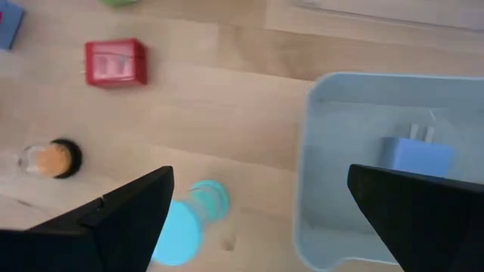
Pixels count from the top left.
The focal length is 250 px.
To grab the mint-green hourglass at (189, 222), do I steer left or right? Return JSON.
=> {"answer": "left"}
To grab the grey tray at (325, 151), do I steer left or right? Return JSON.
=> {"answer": "right"}
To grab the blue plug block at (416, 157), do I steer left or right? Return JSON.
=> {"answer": "right"}
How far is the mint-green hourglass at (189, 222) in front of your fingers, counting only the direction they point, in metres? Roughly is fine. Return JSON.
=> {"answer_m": 0.03}
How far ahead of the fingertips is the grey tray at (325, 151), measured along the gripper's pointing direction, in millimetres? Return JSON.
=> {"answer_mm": 126}
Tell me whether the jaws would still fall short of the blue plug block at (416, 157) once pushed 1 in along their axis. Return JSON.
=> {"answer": true}
